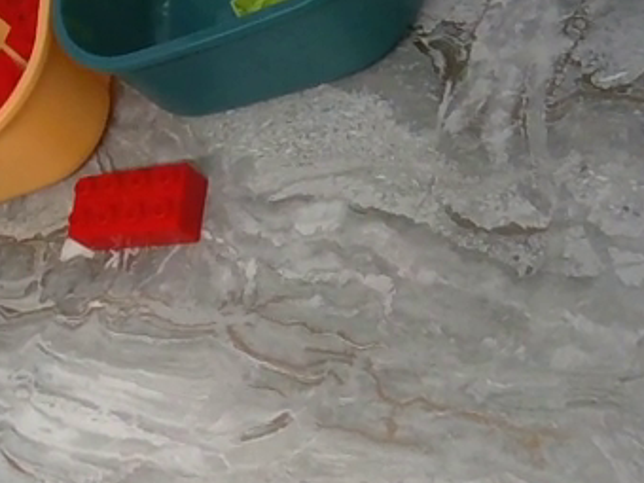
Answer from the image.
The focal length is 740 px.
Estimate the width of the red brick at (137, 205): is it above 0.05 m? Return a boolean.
False
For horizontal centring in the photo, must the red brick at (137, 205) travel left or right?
right
